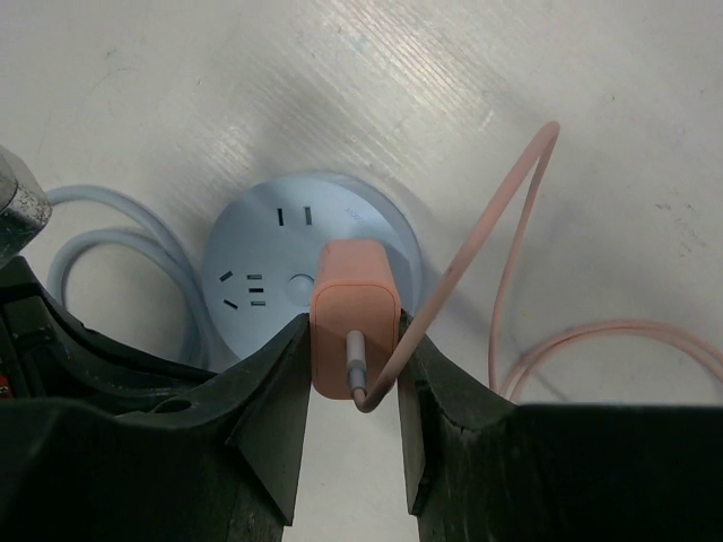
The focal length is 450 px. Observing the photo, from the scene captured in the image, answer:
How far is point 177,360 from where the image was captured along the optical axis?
0.257 metres

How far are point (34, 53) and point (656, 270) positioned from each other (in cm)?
31.8

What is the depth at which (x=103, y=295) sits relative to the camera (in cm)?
25.6

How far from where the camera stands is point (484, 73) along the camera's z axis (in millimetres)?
185

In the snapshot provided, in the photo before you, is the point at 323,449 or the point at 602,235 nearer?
the point at 323,449

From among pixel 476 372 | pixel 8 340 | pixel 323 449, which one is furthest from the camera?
pixel 476 372

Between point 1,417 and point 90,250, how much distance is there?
0.253 metres

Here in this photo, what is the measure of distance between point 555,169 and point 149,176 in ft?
0.650

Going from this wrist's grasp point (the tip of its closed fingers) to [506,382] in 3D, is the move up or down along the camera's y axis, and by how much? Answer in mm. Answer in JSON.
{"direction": "down", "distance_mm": 38}

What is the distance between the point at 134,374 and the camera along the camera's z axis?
183mm

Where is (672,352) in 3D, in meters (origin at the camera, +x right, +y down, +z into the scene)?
(0.137, 0.038, 0.199)

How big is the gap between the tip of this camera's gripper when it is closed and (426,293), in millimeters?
73

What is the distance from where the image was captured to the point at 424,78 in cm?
19.1

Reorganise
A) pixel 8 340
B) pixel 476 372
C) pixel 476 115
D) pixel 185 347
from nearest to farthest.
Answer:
pixel 8 340 → pixel 476 115 → pixel 476 372 → pixel 185 347

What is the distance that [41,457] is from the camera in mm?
31

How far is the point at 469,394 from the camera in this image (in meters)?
0.079

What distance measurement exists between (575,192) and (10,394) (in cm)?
21.2

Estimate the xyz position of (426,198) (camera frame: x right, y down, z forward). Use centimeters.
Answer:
(2.6, -3.2, 20.4)

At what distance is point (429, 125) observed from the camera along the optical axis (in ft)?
0.640

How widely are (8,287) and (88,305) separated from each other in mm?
128

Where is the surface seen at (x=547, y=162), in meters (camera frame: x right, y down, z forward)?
(0.076, -0.046, 0.189)

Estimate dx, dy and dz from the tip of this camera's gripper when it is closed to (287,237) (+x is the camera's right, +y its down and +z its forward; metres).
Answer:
(-0.031, -0.032, 0.043)

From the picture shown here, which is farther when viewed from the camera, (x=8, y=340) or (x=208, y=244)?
(x=208, y=244)

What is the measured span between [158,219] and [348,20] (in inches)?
5.46

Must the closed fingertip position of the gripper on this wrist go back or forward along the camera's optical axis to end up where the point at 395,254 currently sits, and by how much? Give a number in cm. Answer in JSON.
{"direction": "forward", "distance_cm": 3.8}

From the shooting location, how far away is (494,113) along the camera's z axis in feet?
0.619

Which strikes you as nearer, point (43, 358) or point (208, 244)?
point (43, 358)
